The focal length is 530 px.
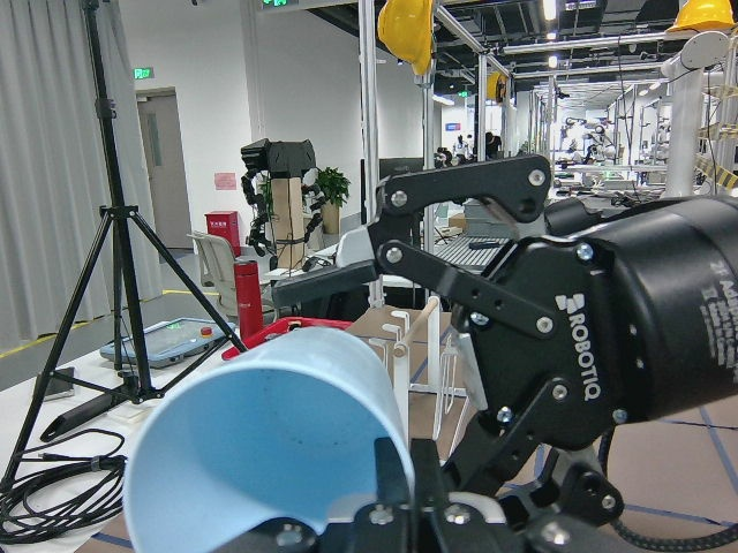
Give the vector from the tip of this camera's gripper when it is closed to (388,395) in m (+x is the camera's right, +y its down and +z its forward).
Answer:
(-0.007, -0.020, 0.010)

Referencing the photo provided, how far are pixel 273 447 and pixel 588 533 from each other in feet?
0.450

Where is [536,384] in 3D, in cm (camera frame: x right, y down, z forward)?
(6.0, 3.8, 19.5)

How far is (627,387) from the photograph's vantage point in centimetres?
19.0

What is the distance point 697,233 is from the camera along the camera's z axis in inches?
7.18

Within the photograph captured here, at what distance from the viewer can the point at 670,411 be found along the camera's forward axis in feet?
0.601

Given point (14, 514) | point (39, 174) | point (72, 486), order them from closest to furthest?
point (14, 514) < point (72, 486) < point (39, 174)

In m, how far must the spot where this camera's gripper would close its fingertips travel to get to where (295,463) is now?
0.070

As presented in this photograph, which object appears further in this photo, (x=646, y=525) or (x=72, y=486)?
(x=72, y=486)

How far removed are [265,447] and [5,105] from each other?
13.930 feet

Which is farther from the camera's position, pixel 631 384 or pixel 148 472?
pixel 631 384

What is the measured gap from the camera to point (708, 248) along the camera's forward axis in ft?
0.586

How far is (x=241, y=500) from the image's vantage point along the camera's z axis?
19.3 cm

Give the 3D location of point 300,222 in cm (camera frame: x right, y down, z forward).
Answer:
(-30.8, -24.2, 230.6)

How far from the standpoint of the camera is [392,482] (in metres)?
0.131

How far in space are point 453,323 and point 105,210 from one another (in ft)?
3.065

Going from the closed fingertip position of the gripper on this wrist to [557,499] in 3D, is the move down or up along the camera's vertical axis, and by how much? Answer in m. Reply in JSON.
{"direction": "down", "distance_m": 0.027}

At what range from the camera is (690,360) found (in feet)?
0.570

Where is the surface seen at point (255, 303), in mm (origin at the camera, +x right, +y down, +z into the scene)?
(-311, 66, 1428)

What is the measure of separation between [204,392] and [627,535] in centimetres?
58.9

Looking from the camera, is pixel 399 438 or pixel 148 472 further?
pixel 148 472

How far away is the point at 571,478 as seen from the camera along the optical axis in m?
0.202

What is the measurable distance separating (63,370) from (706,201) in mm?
1415

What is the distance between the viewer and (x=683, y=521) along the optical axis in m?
0.615

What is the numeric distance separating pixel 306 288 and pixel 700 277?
13.1 cm

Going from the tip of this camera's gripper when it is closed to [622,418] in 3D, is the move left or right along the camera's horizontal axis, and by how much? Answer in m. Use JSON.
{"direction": "right", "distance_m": 0.079}

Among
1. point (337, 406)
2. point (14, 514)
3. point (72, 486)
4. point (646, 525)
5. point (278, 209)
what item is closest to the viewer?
point (337, 406)
